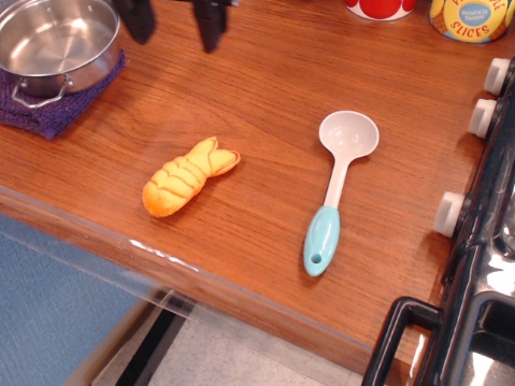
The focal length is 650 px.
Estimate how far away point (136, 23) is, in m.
0.461
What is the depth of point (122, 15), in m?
0.455
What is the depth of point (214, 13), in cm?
42.5
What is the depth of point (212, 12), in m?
0.424
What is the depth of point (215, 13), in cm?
42.6
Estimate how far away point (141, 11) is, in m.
0.466
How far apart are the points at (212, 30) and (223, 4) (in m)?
0.018
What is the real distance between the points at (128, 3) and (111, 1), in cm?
1.2
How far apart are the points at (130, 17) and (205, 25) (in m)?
0.057
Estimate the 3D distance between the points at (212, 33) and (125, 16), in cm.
6.5
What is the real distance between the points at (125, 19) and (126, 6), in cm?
1.3
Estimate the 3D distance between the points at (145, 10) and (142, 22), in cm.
0.9
